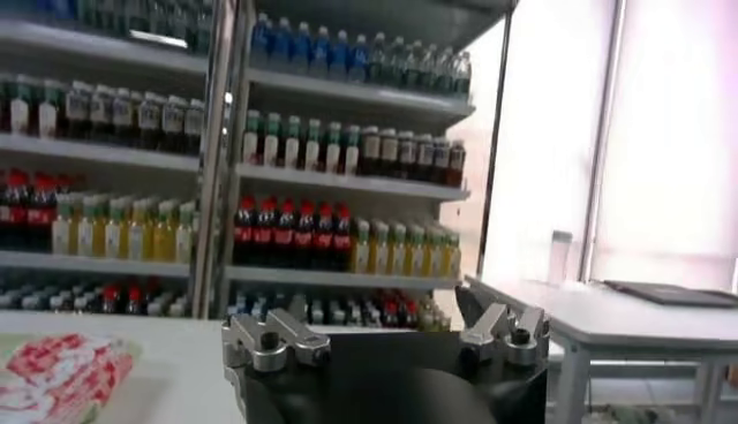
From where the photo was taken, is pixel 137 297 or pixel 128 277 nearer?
pixel 137 297

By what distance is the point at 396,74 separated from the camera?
4.772ft

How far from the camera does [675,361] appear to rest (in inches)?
33.41

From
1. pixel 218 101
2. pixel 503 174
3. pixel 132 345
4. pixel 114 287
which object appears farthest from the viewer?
pixel 503 174

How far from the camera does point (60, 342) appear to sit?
1.334 feet

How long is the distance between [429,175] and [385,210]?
0.345 m

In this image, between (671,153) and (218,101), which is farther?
(671,153)

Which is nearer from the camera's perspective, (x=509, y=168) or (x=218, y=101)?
(x=218, y=101)

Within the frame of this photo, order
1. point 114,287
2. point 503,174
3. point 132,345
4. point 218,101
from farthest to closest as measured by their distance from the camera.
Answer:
point 503,174 > point 114,287 > point 218,101 > point 132,345

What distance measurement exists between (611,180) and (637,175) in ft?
0.584

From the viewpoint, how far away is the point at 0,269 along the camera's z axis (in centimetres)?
136.2

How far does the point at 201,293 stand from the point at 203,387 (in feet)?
2.771

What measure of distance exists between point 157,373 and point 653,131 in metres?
2.751

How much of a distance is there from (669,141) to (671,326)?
6.183ft

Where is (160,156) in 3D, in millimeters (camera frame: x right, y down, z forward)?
(-702, -199, 1255)

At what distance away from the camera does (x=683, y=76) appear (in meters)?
2.289

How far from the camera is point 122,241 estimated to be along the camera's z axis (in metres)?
1.251

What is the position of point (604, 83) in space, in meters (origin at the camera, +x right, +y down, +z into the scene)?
(1.343, -0.772, 2.202)

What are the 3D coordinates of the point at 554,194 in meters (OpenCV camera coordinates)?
(1.044, -0.129, 2.202)

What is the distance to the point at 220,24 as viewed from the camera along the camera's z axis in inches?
46.10

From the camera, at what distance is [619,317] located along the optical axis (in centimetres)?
96.8

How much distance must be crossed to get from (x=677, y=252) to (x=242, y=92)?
2.665 meters

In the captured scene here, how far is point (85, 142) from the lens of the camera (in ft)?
4.076
